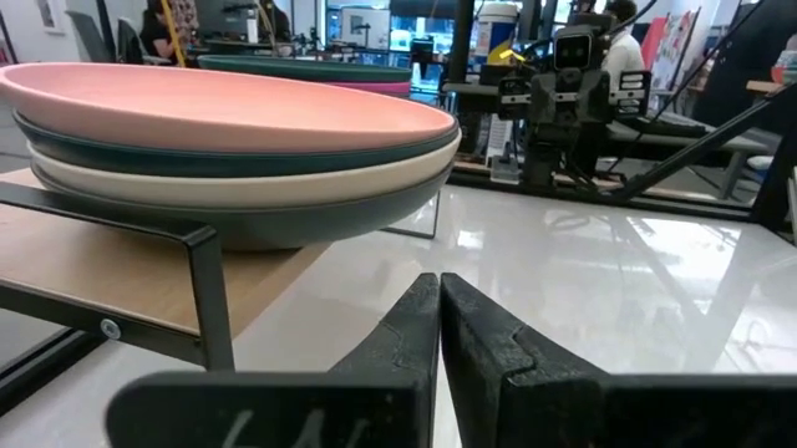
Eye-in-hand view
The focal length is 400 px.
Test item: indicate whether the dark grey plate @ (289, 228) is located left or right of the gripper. Hmm, left.
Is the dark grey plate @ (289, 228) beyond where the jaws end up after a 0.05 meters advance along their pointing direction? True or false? false
